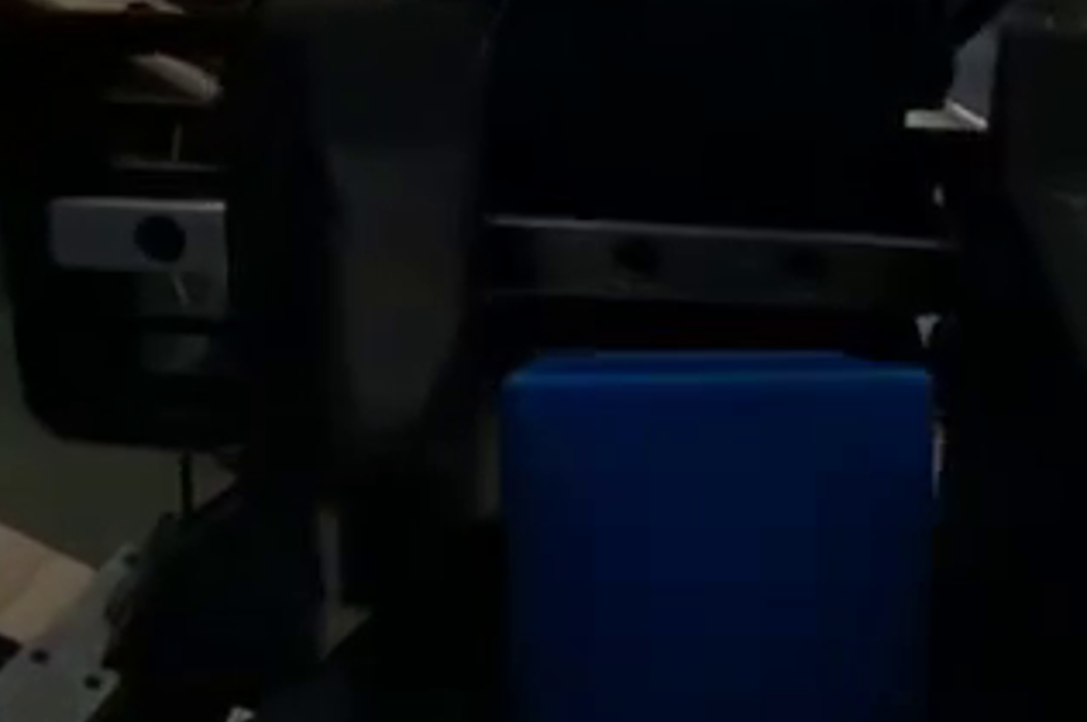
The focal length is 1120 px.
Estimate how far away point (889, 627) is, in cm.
8.1
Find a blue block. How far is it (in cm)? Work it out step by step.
Pixel: (713, 476)
Edges: (514, 620), (923, 620)
Span in pixels = 923 − 514 = 409 px
True span ≈ 3.0 cm
Distance from the camera = focal length × true span / span in pixels = 1120 × 3.0 / 409 = 8.2 cm
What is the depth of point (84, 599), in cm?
63.2
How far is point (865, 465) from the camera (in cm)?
8.1
